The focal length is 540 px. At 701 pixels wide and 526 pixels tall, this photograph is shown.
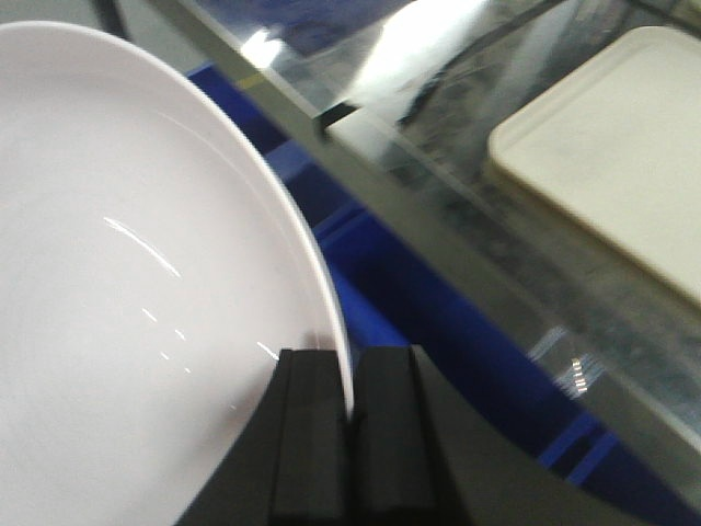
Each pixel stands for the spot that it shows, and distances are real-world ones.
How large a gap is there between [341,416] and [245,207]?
0.072 m

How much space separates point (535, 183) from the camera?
1.394 ft

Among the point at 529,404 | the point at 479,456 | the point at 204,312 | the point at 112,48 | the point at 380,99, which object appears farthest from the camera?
the point at 529,404

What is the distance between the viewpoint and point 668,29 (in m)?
0.555

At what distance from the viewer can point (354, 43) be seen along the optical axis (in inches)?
21.22

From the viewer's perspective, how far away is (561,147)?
0.461m

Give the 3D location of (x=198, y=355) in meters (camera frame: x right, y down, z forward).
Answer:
(-0.043, 0.032, 0.157)

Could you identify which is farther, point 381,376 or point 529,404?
point 529,404

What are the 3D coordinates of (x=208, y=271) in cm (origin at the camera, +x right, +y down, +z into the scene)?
(-3.9, 0.7, 15.4)

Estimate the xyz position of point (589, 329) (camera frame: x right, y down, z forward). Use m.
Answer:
(0.155, 0.054, 0.351)

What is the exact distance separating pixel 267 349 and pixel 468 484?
8.8 cm

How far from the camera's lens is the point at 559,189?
1.417 feet

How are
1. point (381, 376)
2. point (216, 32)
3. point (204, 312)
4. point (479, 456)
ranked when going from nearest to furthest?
point (479, 456), point (381, 376), point (204, 312), point (216, 32)

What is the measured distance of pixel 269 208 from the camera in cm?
13.9

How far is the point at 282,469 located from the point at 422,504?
20mm

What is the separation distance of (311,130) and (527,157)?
0.611ft

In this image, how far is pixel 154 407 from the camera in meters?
0.161

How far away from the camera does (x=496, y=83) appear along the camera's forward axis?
0.520 metres

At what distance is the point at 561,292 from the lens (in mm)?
369

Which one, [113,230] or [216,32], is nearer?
[113,230]

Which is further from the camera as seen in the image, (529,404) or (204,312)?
(529,404)

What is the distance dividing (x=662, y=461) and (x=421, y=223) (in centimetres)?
21.7

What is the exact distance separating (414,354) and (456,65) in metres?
0.479
